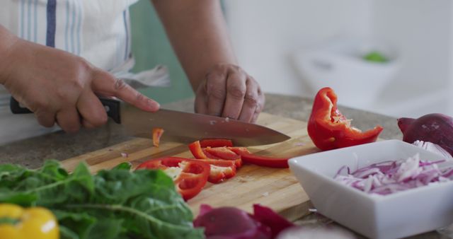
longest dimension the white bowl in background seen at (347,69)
It comes to about 227 mm.

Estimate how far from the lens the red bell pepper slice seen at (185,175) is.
1064 mm from the camera.

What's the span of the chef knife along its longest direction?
Roughly 325 mm at its longest.

